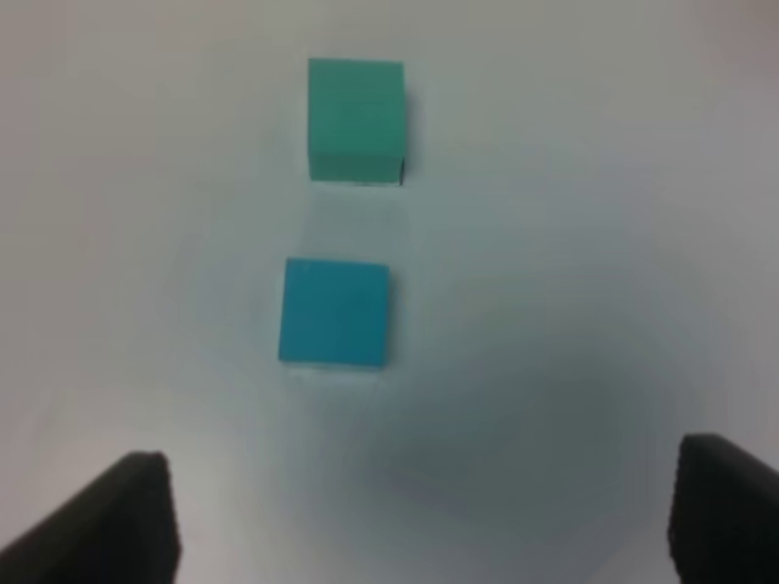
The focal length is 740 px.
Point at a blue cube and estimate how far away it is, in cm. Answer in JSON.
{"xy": [335, 312], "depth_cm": 28.0}
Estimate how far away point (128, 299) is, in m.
0.310
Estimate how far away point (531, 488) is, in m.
0.312
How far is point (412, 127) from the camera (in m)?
0.342
